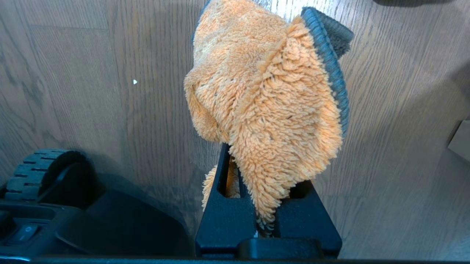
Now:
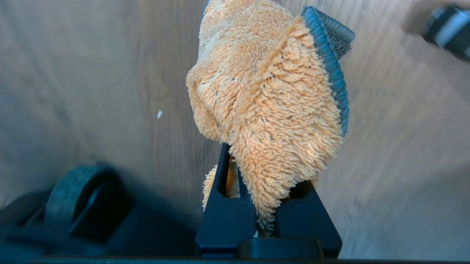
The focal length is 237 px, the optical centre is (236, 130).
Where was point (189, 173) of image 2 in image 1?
[164, 150]
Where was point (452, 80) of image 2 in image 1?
[377, 26]
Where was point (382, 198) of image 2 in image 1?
[348, 153]
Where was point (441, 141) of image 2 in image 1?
[383, 84]
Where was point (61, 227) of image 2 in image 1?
[23, 201]
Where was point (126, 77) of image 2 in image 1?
[102, 46]
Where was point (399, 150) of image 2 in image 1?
[352, 98]
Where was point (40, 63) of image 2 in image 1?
[15, 39]
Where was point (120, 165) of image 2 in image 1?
[92, 151]
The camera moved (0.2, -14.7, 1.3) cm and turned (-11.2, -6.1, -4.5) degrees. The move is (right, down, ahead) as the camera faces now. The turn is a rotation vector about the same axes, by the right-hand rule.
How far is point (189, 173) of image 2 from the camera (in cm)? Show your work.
In image 1: (164, 150)
Lens distortion: small
Without the rotation = (164, 150) rotated by (11.2, 6.1, 4.5) degrees = (191, 99)
Disparity in y = 99 - 173 = -74 px
Pixels from centre = 99 - 130 = -31 px
Depth = (focal length × move down - pixels from centre × move ahead) / disparity = (237 × (-14.7) - (-31) × 1.3) / (-74) = (-3483.9 - (-40.3)) / (-74) = -3443.6 / (-74) = 46.5 cm
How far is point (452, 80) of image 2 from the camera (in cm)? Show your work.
In image 1: (377, 26)
Lens distortion: small
Without the rotation = (377, 26) rotated by (11.2, 6.1, 4.5) degrees = (445, -32)
Disparity in y = -32 - 80 = -112 px
Pixels from centre = -32 - 130 = -162 px
Depth = (focal length × move down - pixels from centre × move ahead) / disparity = (237 × (-14.7) - (-162) × 1.3) / (-112) = (-3483.9 - (-210.6)) / (-112) = -3273.3 / (-112) = 29.2 cm
